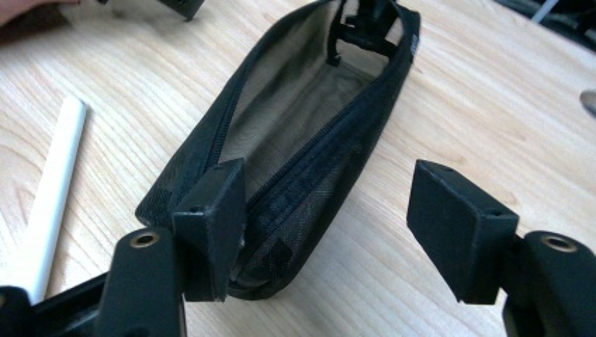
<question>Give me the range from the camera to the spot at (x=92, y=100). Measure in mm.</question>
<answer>205</answer>
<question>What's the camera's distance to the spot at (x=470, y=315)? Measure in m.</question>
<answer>0.163</answer>
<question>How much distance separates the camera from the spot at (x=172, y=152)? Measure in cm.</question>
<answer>19.2</answer>
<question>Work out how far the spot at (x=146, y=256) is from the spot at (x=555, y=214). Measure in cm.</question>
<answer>25.2</answer>
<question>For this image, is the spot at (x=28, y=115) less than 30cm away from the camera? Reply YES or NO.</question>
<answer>YES</answer>
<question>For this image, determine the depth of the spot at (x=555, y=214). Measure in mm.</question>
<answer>206</answer>
